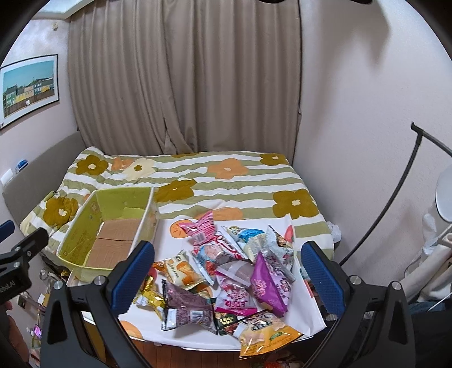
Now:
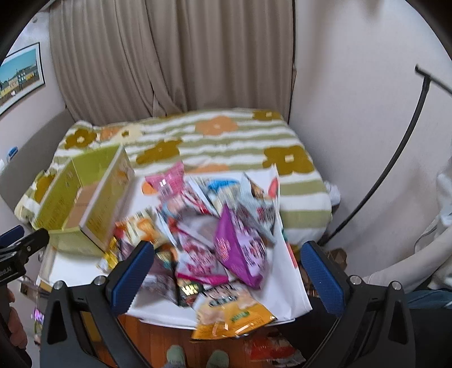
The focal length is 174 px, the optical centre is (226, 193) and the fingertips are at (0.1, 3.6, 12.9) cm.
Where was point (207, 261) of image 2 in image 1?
[242, 297]
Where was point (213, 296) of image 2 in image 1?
[253, 323]
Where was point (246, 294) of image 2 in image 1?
[277, 320]
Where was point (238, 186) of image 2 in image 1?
[264, 235]
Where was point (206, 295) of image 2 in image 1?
[246, 323]
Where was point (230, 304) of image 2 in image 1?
[267, 327]
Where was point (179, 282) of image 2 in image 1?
[217, 315]
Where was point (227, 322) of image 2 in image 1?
[266, 341]
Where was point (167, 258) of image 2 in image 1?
[207, 296]
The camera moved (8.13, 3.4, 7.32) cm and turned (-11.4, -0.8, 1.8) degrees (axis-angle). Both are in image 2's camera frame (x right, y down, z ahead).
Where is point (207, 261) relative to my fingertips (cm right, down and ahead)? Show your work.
Match in image 1: (242, 297)
Lens distortion: too large to triangulate
Estimated depth ≈ 29.6 cm
Right of the camera ≈ -3.4 cm
Down from the camera ≈ 12.3 cm
From the fingertips = (right, down, depth) − fingertips = (-3.4, 12.3, 29.6) − (0.1, 3.6, 12.9) = (-3.5, 8.7, 16.7) cm
Between the fingers? no
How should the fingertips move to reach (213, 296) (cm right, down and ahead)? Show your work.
Match in image 1: (253, 323)
Lens distortion: too large to triangulate
Estimated depth ≈ 22.3 cm
Right of the camera ≈ -1.9 cm
Down from the camera ≈ 15.2 cm
From the fingertips = (right, down, depth) − fingertips = (-1.9, 15.2, 22.3) − (0.1, 3.6, 12.9) = (-2.0, 11.6, 9.4) cm
Between the fingers? no
